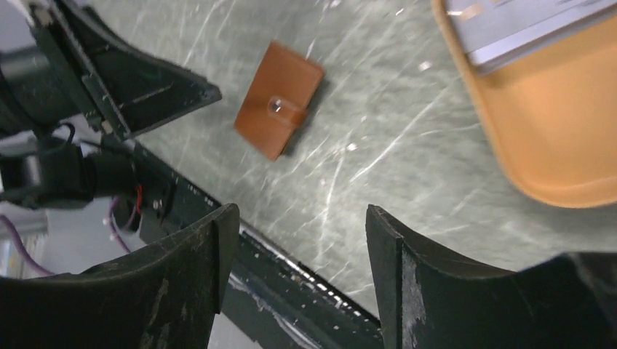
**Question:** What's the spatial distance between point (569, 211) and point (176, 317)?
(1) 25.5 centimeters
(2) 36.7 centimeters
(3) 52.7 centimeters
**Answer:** 1

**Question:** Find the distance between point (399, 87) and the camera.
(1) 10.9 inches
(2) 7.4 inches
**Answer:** 1

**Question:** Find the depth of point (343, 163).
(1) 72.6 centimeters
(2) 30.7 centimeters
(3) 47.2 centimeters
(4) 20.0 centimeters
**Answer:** 2

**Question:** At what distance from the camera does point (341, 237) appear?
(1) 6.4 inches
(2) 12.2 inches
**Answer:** 2

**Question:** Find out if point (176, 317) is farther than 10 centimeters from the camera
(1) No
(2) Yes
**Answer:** 1

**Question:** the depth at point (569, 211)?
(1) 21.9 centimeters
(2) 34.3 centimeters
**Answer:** 1

